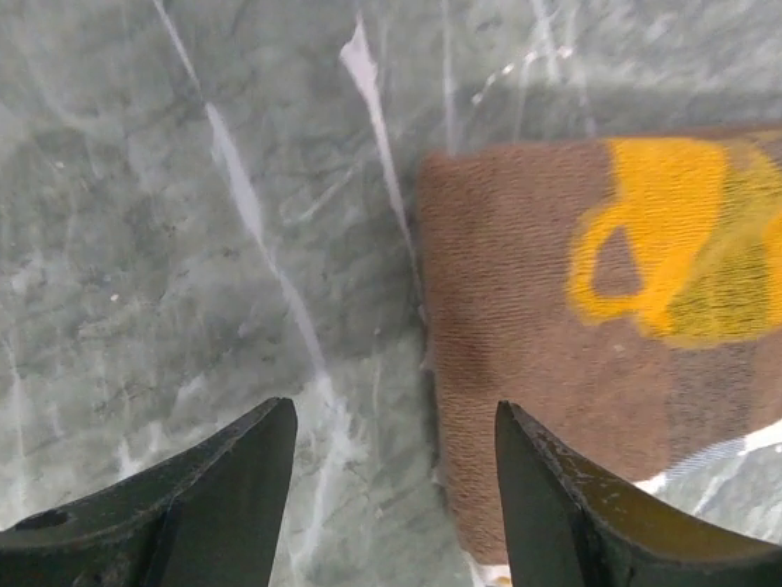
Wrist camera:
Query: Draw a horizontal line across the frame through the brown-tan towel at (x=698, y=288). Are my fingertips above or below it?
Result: Below
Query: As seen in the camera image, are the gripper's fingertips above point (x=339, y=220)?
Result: No
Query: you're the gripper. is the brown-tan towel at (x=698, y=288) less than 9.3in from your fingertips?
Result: Yes
